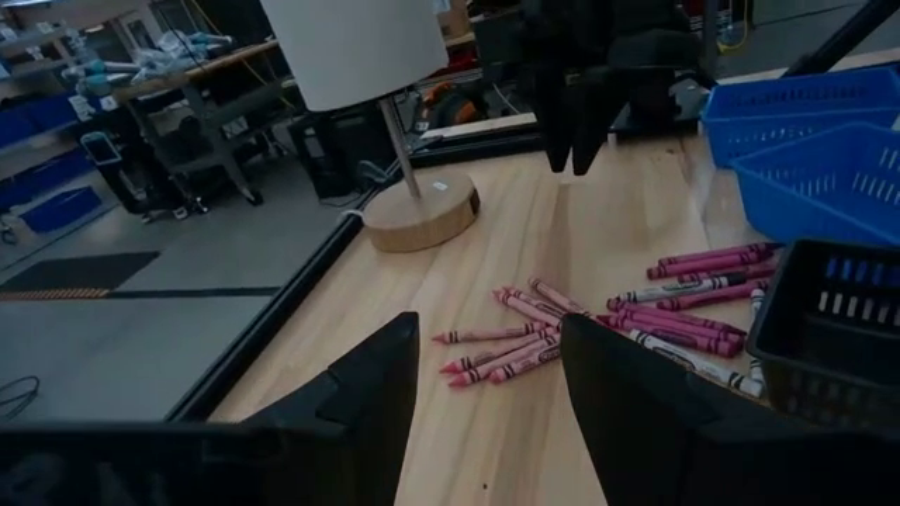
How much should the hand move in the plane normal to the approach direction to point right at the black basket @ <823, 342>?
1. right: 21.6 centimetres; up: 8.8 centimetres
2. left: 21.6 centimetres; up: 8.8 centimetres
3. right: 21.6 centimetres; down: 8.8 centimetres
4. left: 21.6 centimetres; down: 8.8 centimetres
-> 3
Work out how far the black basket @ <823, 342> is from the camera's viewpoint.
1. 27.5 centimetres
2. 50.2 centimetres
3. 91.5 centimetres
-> 1
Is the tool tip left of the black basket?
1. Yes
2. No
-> 1
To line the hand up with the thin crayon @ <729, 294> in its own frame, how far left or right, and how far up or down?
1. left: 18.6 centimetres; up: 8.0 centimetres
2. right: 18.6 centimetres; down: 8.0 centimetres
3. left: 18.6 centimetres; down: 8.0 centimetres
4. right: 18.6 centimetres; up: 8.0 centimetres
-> 2
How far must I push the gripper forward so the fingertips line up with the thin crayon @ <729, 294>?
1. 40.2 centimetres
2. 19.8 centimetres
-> 2
